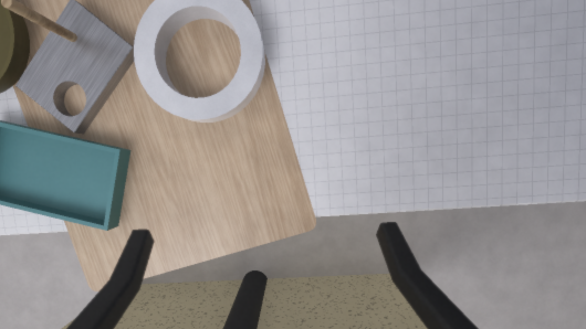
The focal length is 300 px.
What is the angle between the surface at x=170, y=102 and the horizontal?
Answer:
Approximately 0°.
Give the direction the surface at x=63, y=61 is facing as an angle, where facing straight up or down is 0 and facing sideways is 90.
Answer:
Approximately 0°.
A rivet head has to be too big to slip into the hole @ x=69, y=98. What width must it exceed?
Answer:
Approximately 0.032 m.
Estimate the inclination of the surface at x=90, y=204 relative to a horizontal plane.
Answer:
Approximately 0°.
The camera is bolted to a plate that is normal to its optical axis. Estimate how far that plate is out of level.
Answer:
Approximately 2°.
